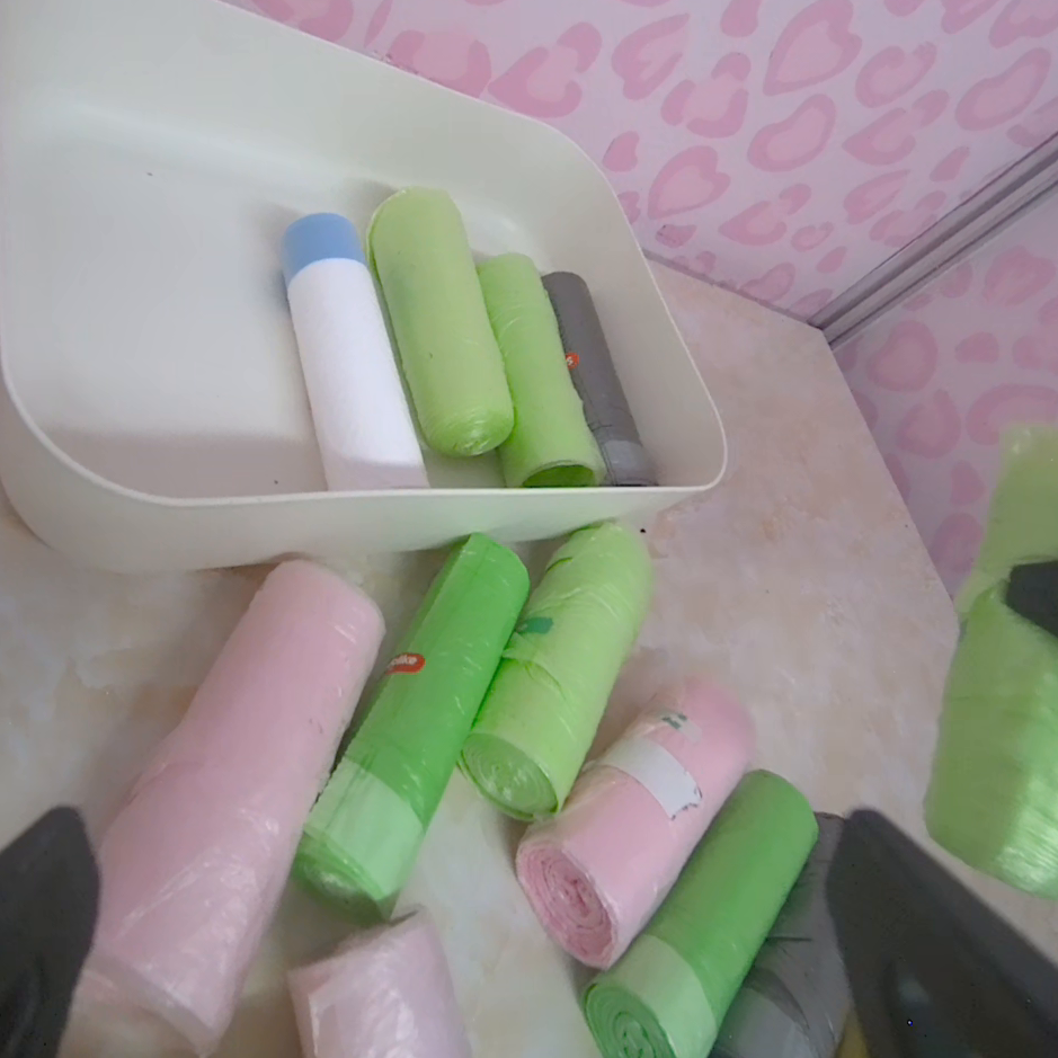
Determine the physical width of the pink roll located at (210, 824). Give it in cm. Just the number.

5.0

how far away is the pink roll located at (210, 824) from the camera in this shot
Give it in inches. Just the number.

8.8

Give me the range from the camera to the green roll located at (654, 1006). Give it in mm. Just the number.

278

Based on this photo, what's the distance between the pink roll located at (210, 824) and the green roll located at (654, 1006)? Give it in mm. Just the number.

180

